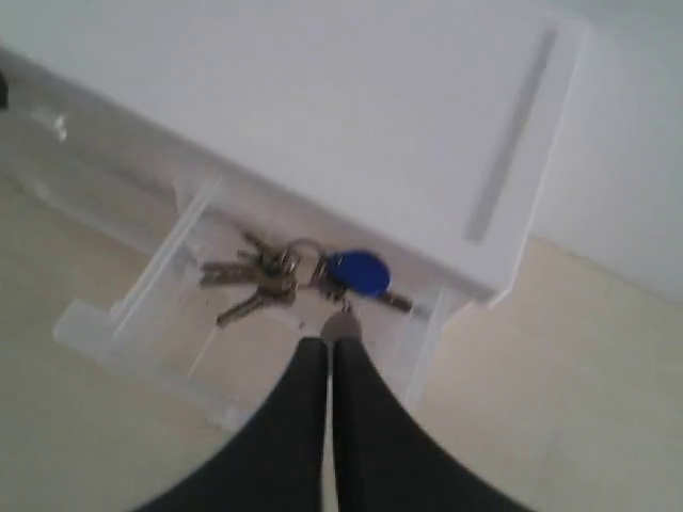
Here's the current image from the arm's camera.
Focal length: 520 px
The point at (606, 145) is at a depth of 43.4 centimeters.
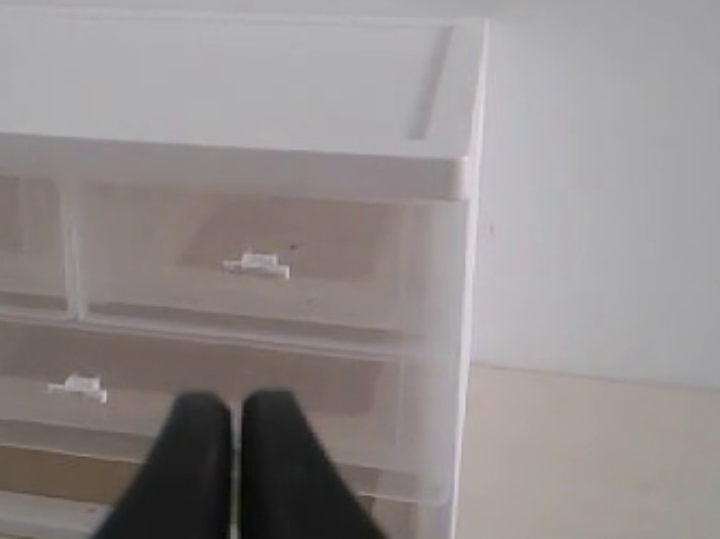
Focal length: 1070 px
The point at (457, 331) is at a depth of 48.0 centimeters.
